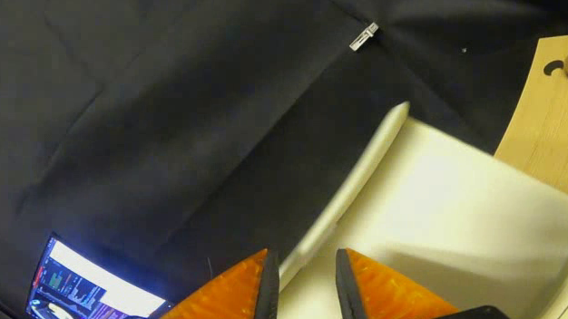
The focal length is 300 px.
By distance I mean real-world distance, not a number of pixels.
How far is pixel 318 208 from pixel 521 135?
53.5cm

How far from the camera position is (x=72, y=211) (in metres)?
0.672

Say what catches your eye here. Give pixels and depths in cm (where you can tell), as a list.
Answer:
- storage box lid [445,192]
- monitor [90,296]: 61.1 cm

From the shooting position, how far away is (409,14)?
0.651 m

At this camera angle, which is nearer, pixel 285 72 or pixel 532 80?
pixel 532 80

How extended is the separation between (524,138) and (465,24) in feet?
1.353

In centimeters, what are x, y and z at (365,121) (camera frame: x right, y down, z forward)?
(21.7, -11.4, 76.8)

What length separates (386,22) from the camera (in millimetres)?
710

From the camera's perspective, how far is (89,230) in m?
0.685

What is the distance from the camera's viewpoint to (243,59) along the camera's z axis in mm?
722

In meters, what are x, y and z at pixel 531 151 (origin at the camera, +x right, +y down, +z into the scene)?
(0.390, -0.002, 0.354)

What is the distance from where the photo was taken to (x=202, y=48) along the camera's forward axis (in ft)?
2.303

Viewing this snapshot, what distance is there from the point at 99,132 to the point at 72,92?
6.38 inches

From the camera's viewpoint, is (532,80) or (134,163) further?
(134,163)

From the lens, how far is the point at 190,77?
2.308 feet

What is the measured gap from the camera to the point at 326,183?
77.5cm

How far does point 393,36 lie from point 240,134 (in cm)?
52.2
